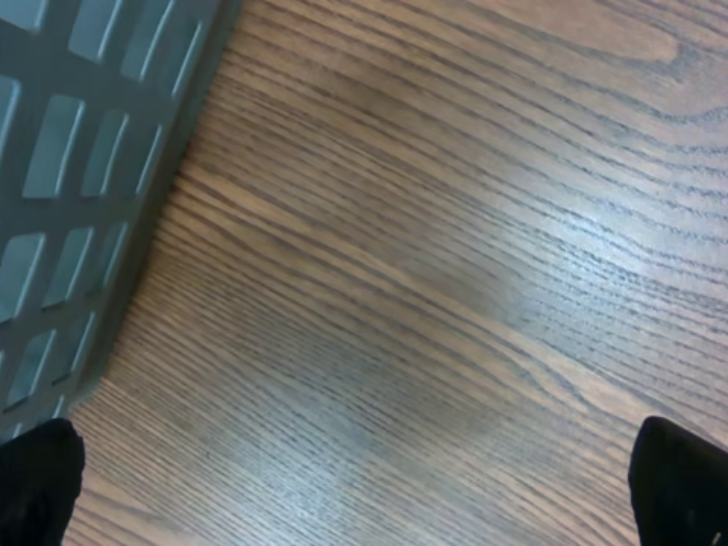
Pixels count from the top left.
Break down the path from the hand to the grey basket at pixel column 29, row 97 into its three gripper-frame parts.
1: right: 7.7 cm, up: 5.8 cm and forward: 5.7 cm
2: left: 7.7 cm, up: 5.8 cm and forward: 5.7 cm
3: right: 7.7 cm, down: 5.8 cm and forward: 5.7 cm
4: left: 7.7 cm, down: 5.8 cm and forward: 5.7 cm
2
